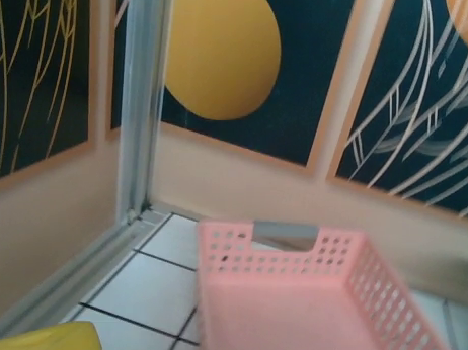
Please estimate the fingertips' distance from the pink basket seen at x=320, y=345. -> The pink basket seen at x=320, y=345 is 35.2 cm away.
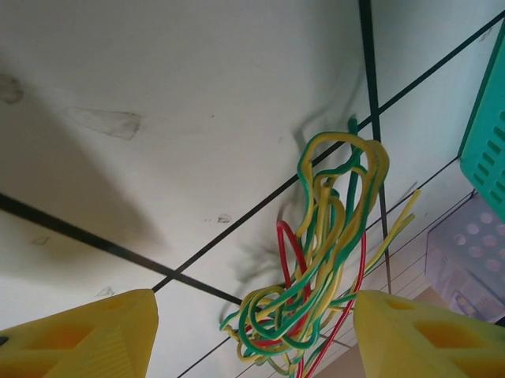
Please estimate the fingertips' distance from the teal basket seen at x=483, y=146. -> The teal basket seen at x=483, y=146 is 15.3 cm away.
